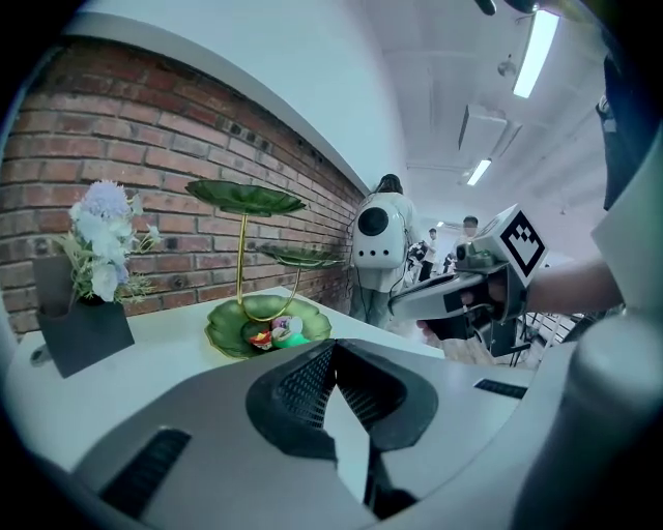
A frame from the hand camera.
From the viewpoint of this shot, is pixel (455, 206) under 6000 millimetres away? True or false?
True
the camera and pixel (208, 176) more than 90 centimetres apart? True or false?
False
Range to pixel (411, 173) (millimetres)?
Approx. 3138 millimetres
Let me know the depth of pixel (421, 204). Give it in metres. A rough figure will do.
Approx. 3.54 metres
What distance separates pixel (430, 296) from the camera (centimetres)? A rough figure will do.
Approx. 14 centimetres
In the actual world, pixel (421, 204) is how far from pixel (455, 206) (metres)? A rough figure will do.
Approx. 0.89 metres
